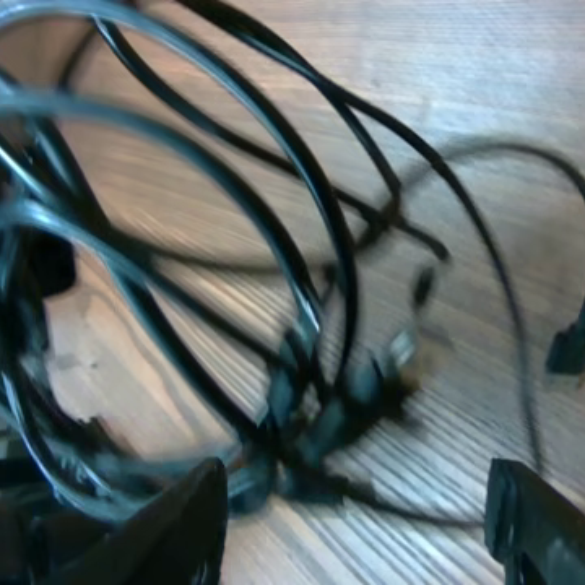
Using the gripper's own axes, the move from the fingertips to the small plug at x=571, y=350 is 8.2 cm to the right, 3.8 cm down and 11.2 cm forward.
